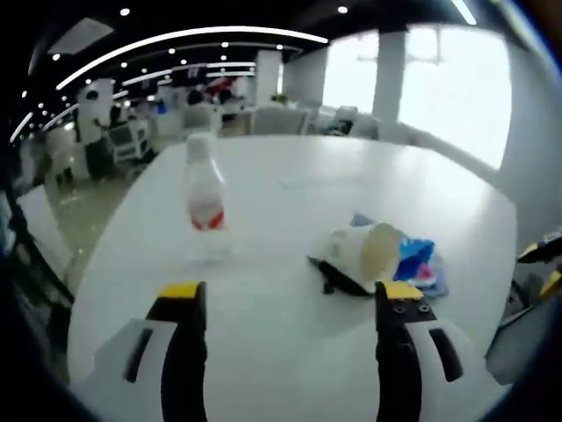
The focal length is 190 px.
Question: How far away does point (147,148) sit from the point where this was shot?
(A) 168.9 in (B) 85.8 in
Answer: (B) 85.8 in

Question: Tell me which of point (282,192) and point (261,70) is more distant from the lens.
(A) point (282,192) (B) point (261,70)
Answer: (B) point (261,70)

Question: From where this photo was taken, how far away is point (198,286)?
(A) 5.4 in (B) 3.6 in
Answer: (B) 3.6 in

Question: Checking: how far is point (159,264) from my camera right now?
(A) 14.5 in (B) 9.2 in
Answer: (B) 9.2 in

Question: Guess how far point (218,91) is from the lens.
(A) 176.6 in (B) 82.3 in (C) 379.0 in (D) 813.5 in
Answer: (A) 176.6 in

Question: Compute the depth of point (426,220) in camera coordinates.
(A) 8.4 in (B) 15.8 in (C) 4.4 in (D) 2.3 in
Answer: (B) 15.8 in

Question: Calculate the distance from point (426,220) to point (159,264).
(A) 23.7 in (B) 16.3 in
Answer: (A) 23.7 in

